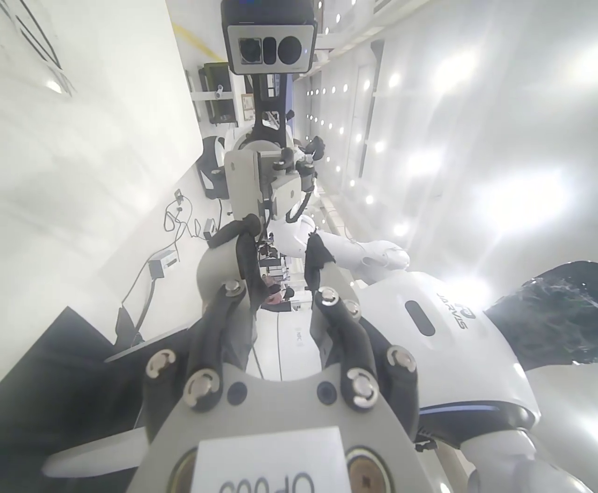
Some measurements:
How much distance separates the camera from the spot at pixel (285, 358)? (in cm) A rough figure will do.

37

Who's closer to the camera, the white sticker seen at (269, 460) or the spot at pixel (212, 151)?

white sticker seen at (269, 460)

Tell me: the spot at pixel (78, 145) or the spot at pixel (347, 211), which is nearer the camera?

spot at pixel (78, 145)

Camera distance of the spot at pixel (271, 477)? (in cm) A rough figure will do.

5

